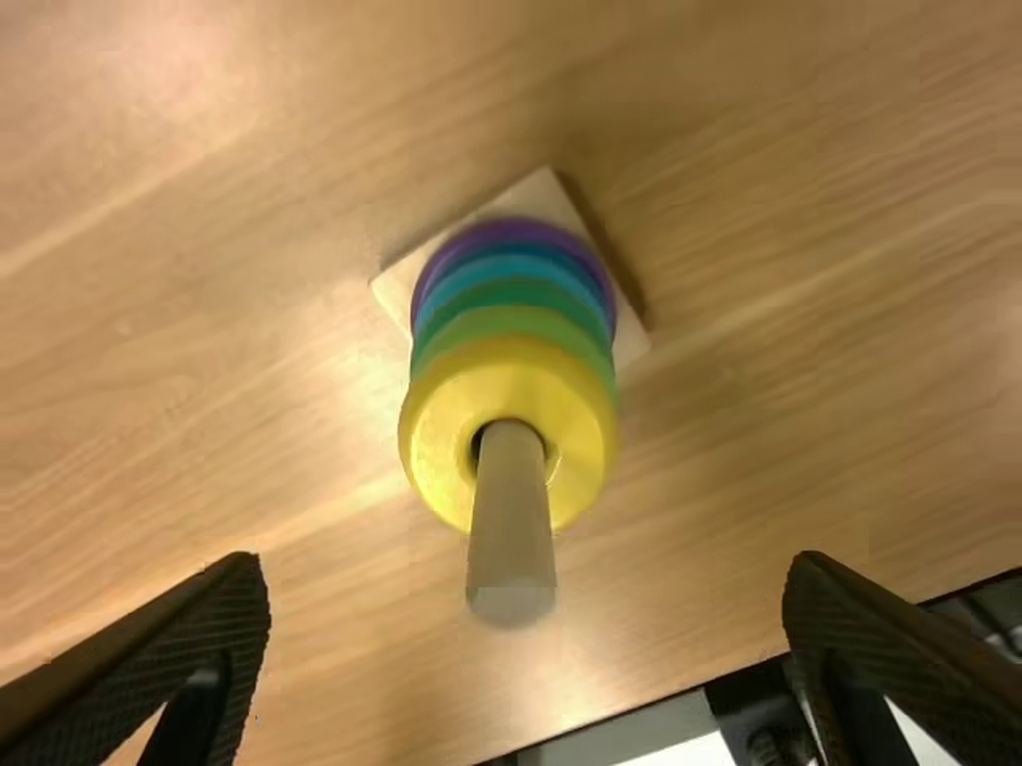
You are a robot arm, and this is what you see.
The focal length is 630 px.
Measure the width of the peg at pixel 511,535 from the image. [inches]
~0.5 in
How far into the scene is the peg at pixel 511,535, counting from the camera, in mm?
~100 mm
